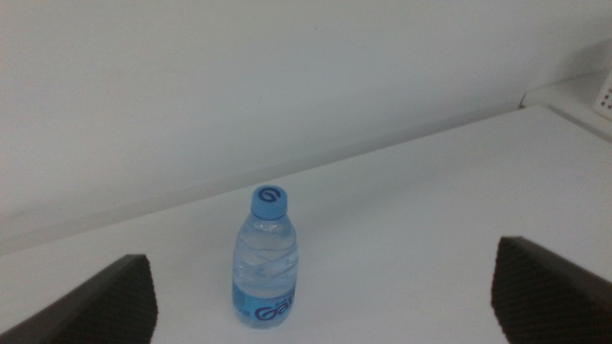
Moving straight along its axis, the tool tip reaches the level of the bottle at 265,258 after 24.1 centimetres.
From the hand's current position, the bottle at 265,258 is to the left.
